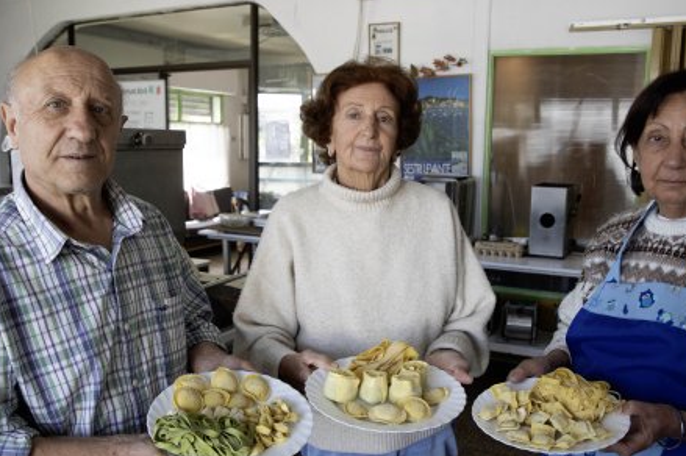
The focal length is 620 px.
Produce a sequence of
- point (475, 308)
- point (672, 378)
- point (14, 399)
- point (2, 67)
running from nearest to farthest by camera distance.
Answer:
point (14, 399) → point (672, 378) → point (475, 308) → point (2, 67)

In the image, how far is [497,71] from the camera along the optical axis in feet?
14.1

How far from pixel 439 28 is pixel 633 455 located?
369cm

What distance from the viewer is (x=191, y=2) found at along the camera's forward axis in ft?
17.7

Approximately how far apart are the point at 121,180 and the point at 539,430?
190 cm

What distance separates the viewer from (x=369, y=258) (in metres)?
1.52

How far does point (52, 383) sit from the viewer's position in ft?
3.60

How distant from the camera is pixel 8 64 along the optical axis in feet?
21.3

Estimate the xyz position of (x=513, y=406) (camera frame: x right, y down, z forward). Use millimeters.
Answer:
(364, 383, 1300)

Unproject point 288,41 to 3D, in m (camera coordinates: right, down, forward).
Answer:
(-0.45, -1.55, 5.19)

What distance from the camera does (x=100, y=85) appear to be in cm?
121

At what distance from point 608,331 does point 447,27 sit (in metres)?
3.45

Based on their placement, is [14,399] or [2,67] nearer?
[14,399]

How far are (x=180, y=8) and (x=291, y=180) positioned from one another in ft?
5.83

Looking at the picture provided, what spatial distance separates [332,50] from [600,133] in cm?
205

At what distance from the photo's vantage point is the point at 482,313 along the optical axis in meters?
1.59

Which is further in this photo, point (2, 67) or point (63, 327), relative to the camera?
point (2, 67)

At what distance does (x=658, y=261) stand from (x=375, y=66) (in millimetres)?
806

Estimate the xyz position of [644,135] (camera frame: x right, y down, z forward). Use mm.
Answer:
(658, -202, 1345)

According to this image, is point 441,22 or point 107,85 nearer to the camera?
point 107,85

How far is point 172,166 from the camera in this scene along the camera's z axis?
107 inches

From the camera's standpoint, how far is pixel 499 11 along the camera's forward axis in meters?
4.20

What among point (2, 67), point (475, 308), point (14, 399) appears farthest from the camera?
point (2, 67)
